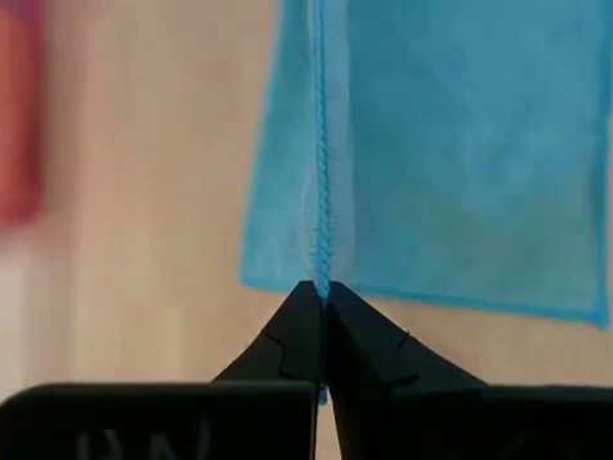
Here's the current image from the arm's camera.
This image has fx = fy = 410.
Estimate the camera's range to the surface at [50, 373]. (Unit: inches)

approx. 12.1 in

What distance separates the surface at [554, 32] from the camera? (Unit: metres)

approx. 0.244 m

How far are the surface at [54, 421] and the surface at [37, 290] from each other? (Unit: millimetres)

approx. 349 mm

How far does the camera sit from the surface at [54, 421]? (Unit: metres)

approx. 0.033 m

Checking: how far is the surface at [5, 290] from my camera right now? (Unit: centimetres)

approx. 32.8 cm

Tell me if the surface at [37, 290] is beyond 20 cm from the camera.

yes

